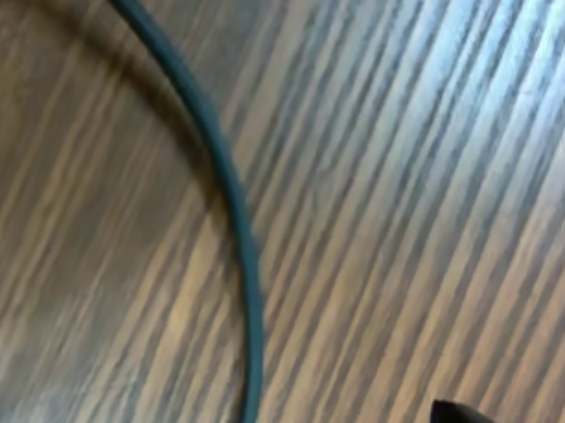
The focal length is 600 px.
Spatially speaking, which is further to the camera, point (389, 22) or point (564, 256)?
point (564, 256)

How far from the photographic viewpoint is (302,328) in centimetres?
13.8

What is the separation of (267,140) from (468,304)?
0.212 feet

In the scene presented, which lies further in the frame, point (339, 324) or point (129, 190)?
point (339, 324)

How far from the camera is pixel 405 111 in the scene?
138 millimetres

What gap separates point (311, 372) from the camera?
0.459ft

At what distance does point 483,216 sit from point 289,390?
0.201 ft

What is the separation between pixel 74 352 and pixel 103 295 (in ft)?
0.045

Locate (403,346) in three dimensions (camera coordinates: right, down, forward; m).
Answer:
(0.028, 0.032, 0.147)

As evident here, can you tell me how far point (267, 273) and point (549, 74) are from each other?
0.266ft

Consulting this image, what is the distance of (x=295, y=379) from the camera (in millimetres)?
139

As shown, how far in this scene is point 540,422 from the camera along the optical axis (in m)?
0.163

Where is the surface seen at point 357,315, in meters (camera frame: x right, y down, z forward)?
(0.017, 0.024, 0.142)

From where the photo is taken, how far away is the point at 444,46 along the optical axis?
0.139 m

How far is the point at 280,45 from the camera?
0.415 feet

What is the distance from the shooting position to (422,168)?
0.141 m

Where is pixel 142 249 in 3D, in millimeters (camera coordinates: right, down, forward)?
(-30, 8, 123)

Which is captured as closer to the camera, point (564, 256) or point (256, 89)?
point (256, 89)

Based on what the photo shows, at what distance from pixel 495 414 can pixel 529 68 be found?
0.085m

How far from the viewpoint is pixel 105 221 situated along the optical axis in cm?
12.0

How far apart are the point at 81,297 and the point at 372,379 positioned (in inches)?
2.80
